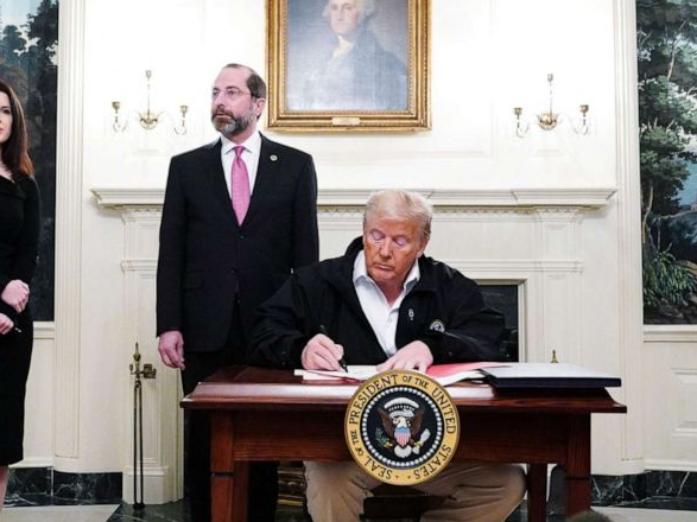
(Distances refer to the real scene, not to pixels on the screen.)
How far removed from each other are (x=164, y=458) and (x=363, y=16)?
268 centimetres

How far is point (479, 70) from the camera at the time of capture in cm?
493

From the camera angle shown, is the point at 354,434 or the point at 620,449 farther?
the point at 620,449

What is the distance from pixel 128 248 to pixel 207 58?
3.79ft

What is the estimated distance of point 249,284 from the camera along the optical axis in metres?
3.06

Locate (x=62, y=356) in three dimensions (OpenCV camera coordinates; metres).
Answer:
(-1.59, 0.53, 4.84)

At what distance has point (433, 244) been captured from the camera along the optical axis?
15.7 feet

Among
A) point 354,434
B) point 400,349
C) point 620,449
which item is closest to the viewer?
point 354,434

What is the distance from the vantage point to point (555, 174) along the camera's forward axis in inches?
191

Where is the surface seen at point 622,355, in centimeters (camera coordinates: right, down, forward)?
(152, 52, 479)

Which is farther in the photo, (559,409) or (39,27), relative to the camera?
(39,27)

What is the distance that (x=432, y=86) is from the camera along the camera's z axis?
4.94m

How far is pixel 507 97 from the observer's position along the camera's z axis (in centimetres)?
491

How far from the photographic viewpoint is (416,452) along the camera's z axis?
6.25ft

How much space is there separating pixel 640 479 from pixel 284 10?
3278mm

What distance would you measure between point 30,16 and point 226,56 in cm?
116

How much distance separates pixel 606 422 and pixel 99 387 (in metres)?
2.77

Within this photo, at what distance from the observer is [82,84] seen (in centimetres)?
487

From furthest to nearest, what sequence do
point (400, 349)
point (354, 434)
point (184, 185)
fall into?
point (184, 185)
point (400, 349)
point (354, 434)

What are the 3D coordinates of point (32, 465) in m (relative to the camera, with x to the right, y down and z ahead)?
(-1.74, 1.13, 4.82)

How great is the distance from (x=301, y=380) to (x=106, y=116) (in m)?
3.09

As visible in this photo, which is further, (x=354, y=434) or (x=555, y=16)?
(x=555, y=16)

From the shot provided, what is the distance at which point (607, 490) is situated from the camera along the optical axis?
15.4 feet
